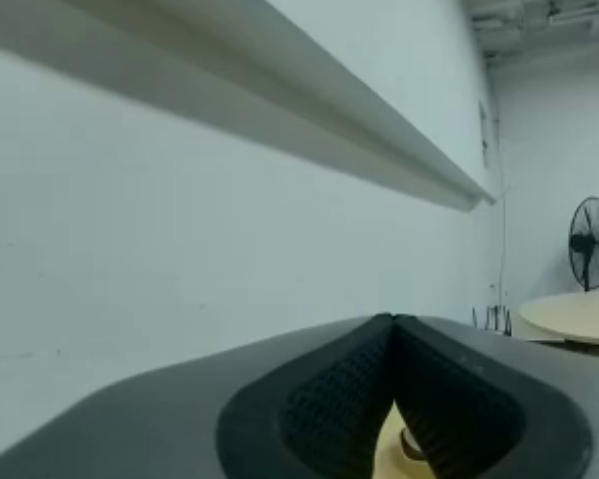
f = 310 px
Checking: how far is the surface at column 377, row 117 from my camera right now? Approximately 77.7 centimeters.
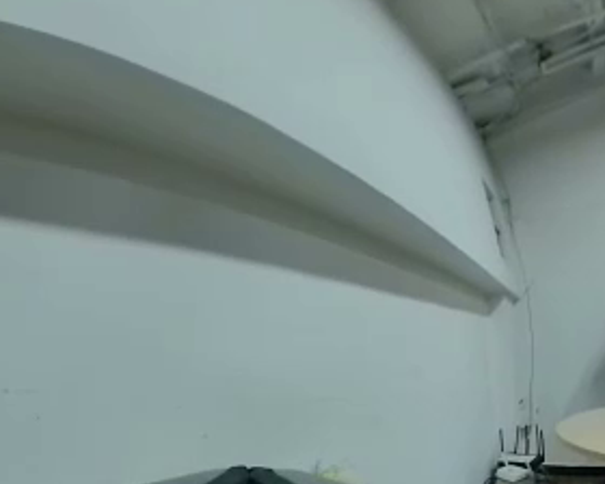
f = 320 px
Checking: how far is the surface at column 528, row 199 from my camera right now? Approximately 282.3 centimeters.
